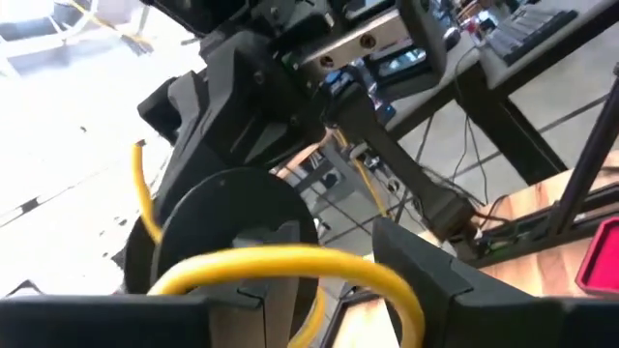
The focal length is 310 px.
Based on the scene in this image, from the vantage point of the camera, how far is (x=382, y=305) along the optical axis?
71.3cm

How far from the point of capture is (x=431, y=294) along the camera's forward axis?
0.065 meters

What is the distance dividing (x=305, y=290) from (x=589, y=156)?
1.540ft

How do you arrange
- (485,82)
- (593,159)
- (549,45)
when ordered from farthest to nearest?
1. (485,82)
2. (549,45)
3. (593,159)

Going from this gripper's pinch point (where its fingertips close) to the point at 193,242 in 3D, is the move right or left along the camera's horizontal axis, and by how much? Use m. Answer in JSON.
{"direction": "left", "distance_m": 0.049}

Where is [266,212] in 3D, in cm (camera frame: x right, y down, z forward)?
(-1.7, 1.3, 11.9)

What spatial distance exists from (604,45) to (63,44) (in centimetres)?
424.3

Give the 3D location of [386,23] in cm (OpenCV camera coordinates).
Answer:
(2.8, -5.8, 11.7)

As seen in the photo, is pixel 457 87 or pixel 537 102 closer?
pixel 457 87

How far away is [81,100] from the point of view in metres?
2.913

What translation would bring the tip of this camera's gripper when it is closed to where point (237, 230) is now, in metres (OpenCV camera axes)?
(-0.037, 0.000, 0.003)

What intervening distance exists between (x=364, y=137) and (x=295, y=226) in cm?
45.2

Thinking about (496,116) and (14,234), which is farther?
(14,234)

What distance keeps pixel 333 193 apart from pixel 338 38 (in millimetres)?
3275

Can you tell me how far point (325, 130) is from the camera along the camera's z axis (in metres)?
0.153

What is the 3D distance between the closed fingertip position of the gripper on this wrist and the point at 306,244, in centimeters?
2.3

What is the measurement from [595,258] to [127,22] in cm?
368.3

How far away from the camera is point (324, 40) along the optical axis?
0.446 feet

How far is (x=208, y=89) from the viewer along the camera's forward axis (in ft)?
0.493

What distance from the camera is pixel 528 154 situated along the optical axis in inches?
33.40

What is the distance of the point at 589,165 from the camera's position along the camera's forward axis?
16.17 inches

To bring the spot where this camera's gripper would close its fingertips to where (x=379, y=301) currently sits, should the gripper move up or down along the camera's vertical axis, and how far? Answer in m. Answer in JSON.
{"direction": "down", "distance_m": 0.273}

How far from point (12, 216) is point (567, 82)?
15.206 ft

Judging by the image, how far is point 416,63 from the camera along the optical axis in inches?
5.24

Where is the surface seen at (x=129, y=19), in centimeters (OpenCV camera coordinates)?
(-173.0, -148.8, 293.2)

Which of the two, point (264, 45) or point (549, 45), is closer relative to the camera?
point (264, 45)

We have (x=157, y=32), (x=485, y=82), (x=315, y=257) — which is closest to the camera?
(x=315, y=257)
